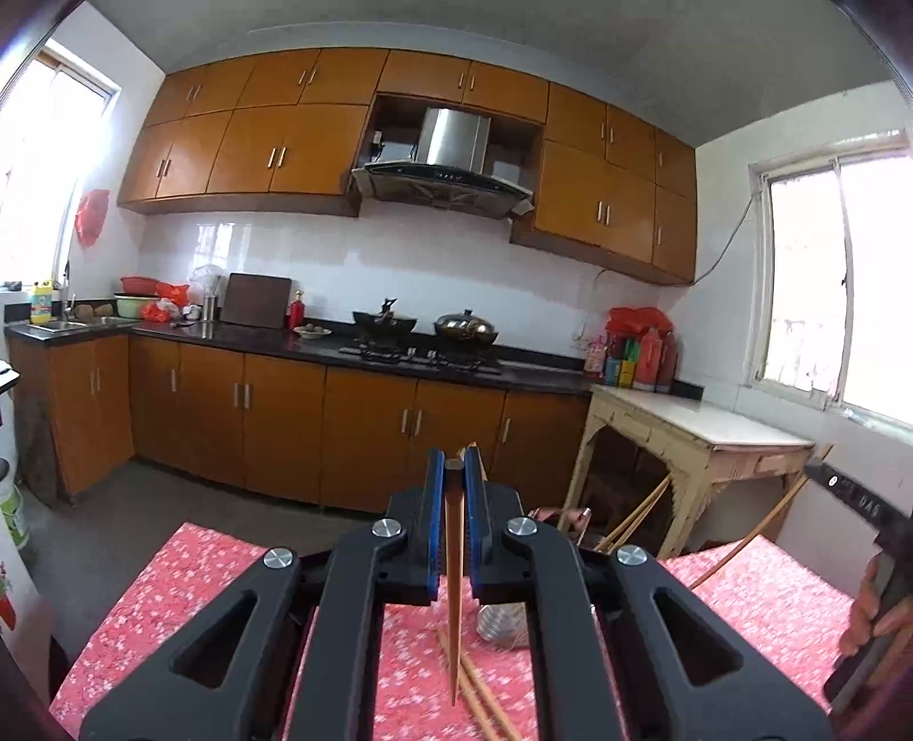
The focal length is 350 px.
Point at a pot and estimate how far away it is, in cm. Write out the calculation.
Position in the image: (464, 328)
Endpoints: (435, 322), (494, 329)
Apparent span = √((494 - 435)² + (329 - 322)²) = 59 px
Actual span ≈ 28.1 cm
Distance from the camera = focal length × actual span / apparent span = 350 × 28.1 / 59 = 166.7 cm
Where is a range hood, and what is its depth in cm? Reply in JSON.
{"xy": [445, 178], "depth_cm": 141.5}
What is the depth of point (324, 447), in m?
1.405
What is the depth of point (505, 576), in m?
0.069
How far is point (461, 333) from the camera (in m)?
1.596
